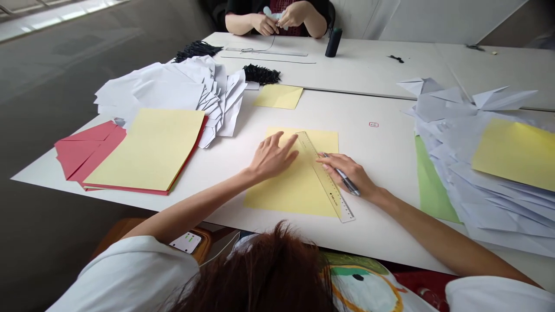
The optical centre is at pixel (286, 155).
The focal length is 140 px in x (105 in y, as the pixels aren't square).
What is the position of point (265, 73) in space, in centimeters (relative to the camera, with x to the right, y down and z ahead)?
(-7.9, -41.2, 51.9)

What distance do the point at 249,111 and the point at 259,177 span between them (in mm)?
315

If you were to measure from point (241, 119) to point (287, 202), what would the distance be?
1.152 feet

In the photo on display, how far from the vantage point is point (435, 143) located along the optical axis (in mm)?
373

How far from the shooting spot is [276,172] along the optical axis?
29.6cm

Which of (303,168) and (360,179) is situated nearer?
(360,179)

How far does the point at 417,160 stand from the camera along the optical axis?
0.359 m

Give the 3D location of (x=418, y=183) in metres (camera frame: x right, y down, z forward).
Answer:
(0.319, 0.091, 0.331)

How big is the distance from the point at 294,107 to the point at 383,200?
1.365ft

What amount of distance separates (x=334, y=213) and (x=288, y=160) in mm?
178

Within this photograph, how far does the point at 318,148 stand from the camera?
0.371 meters

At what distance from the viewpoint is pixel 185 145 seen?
37.3cm

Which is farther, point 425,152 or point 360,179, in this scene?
point 425,152

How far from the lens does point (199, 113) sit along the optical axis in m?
0.401

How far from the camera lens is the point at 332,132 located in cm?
40.4

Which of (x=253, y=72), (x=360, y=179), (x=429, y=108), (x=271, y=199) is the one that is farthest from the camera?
(x=253, y=72)

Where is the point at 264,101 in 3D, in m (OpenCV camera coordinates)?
(-0.075, -0.250, 0.478)

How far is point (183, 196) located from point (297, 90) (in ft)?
1.824

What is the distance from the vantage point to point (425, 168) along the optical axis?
0.347 m

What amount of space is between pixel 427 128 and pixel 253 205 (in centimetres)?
55.9

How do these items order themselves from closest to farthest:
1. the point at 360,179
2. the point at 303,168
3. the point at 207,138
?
the point at 360,179, the point at 303,168, the point at 207,138

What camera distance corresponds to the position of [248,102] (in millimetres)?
479

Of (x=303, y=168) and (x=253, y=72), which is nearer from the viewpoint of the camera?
(x=303, y=168)
